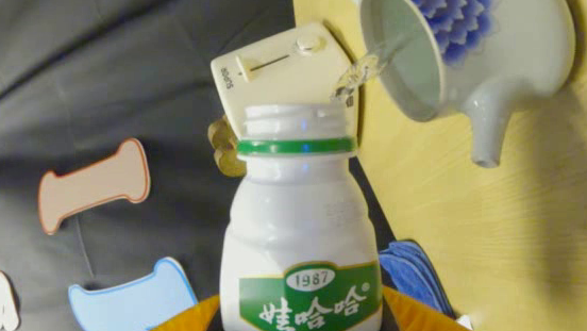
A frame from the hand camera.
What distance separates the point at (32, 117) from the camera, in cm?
Roughly 71.9 centimeters from the viewpoint.
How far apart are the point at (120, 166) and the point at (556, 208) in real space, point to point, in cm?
Around 71.0 centimeters, point to point.
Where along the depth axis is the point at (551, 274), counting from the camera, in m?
Its depth is about 0.181 meters.
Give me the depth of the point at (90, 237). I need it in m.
The point at (90, 237) sits about 0.593 meters away.
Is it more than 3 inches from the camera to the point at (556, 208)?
Yes
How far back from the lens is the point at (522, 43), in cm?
About 10.1 centimeters.
